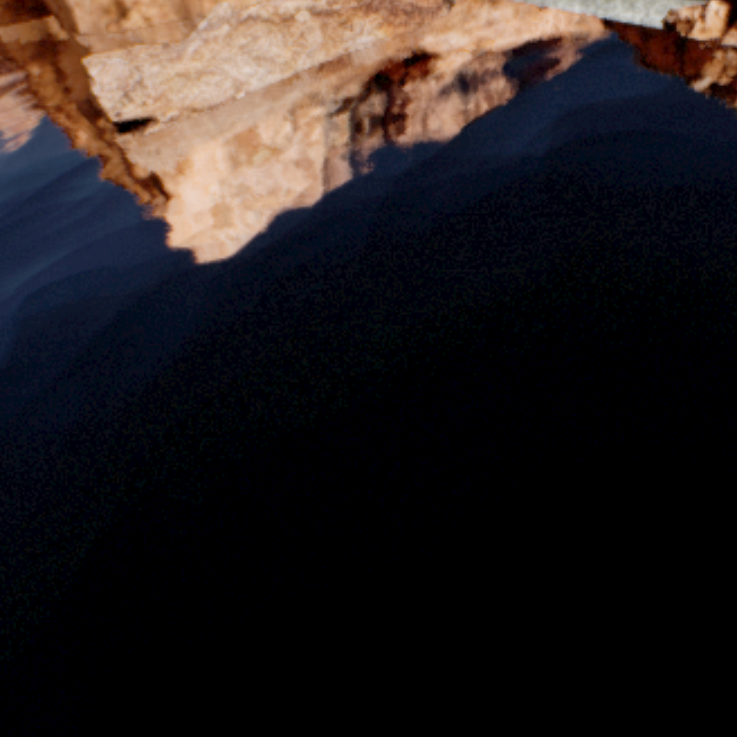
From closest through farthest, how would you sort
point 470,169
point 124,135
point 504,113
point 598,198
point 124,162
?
point 598,198
point 470,169
point 504,113
point 124,162
point 124,135

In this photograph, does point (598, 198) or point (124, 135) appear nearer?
point (598, 198)

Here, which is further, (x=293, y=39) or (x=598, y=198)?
(x=293, y=39)

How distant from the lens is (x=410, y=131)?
18.9m

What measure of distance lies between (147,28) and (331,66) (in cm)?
1438

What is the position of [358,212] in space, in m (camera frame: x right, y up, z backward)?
(-0.15, 3.62, -16.31)

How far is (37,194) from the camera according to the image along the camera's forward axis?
21.9m

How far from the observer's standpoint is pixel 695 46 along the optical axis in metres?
18.4

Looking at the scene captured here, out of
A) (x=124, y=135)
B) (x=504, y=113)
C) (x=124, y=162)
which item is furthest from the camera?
(x=124, y=135)

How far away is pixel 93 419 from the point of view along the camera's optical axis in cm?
1345

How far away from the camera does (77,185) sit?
2176 cm

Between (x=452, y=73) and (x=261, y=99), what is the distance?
637 centimetres

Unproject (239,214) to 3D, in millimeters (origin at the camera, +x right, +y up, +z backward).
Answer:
(-2971, 3808, -17781)

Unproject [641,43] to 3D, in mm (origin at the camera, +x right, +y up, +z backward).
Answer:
(8069, 9687, -19428)

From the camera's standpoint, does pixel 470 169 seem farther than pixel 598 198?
Yes

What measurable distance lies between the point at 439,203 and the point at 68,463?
8.63 meters

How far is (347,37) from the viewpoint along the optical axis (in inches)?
983

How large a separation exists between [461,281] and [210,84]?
14655mm

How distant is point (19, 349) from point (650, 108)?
15.0m

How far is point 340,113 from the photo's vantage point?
829 inches

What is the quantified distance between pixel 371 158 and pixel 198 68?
889 cm

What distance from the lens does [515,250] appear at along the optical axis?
13631 mm

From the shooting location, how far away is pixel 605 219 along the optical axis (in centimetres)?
1358
